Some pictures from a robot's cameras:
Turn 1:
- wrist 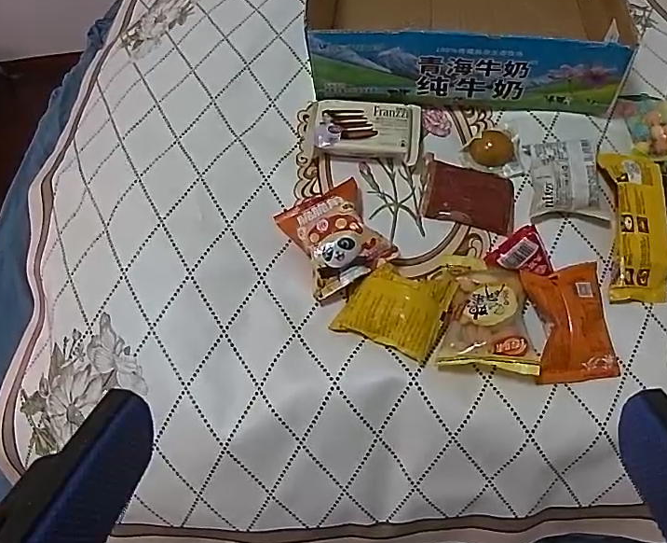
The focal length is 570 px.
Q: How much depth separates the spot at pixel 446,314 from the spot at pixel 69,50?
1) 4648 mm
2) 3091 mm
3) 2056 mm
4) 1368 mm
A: 4)
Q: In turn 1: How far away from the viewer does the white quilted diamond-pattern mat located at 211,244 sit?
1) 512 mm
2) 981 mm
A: 1)
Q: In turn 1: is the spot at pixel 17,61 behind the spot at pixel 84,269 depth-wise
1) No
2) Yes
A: 2)
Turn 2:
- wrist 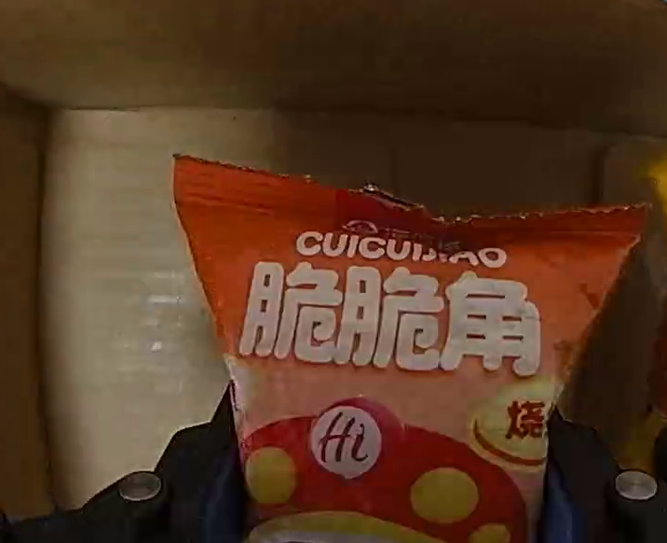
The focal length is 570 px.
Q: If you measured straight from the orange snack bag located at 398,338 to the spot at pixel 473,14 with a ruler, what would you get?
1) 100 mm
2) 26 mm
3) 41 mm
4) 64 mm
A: 4)
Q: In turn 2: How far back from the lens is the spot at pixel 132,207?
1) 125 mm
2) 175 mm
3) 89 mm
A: 2)
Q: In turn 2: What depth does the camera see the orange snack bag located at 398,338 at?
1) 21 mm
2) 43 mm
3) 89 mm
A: 3)
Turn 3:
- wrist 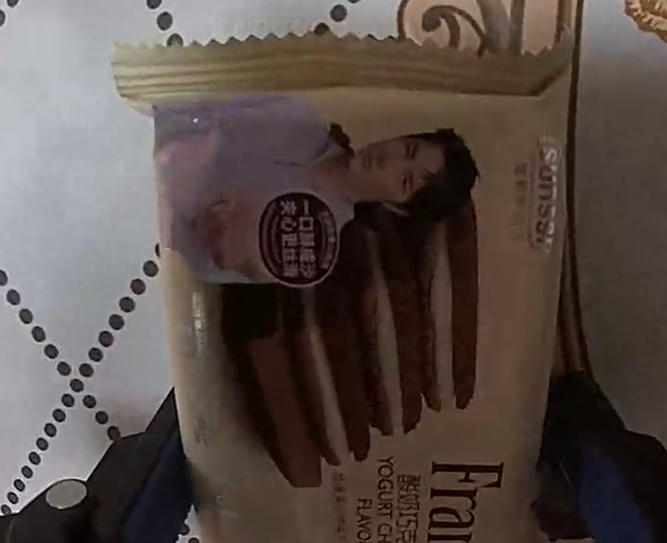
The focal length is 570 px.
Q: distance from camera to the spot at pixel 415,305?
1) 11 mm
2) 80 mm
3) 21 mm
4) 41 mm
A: 2)
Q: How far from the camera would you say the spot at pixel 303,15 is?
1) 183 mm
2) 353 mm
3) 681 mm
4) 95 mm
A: 4)
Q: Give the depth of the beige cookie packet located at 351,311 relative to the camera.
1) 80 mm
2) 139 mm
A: 1)
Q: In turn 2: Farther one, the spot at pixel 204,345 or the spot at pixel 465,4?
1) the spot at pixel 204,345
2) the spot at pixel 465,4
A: 1)
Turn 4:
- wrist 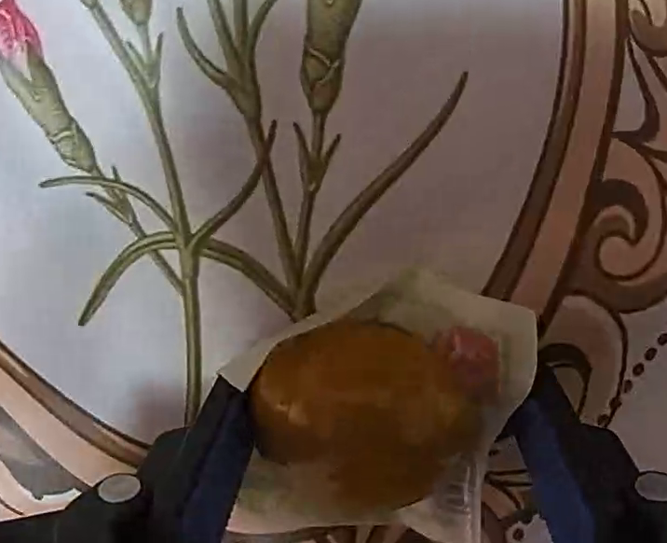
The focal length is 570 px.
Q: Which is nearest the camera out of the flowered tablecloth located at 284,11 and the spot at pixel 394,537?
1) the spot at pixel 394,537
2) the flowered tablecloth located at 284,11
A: 2)
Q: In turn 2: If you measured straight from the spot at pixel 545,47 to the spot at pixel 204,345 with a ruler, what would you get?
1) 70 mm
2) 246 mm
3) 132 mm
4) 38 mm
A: 3)
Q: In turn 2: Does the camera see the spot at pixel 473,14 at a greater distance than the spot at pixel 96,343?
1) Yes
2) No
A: 2)
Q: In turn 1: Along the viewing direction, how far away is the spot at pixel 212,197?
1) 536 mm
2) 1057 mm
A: 1)
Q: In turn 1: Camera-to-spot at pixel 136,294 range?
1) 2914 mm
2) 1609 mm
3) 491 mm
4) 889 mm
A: 3)
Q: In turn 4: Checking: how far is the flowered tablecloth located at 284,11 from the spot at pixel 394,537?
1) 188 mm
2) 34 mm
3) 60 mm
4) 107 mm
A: 4)
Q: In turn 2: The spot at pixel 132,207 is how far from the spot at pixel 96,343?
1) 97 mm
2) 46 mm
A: 2)
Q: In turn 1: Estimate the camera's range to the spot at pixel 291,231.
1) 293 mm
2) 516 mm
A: 2)
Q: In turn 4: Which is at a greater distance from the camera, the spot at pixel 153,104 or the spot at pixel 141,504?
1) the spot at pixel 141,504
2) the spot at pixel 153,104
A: 2)
